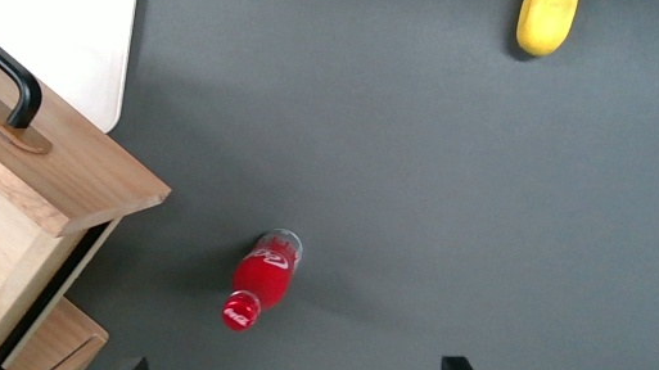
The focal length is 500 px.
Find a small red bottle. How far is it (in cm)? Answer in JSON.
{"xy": [261, 280], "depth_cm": 44.8}
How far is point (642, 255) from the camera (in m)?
0.549
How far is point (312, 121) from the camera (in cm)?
55.2
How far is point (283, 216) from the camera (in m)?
0.576
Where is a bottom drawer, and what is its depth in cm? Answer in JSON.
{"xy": [46, 366], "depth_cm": 51.8}
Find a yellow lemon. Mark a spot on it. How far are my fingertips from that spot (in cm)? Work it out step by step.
Where the fingertips would meet: at (289, 367), depth ~ 15.5 cm
Yellow lemon: at (547, 7), depth ~ 47.4 cm
Ahead = object depth - fingertip depth = 47.4 - 15.5 = 31.9 cm
Right of the fingertips ~ 22.8 cm
Down from the fingertips ~ -23.7 cm
Total distance = sqrt(ahead**2 + right**2 + down**2) = sqrt(31.9**2 + 22.8**2 + (-23.7)**2) = 45.8 cm
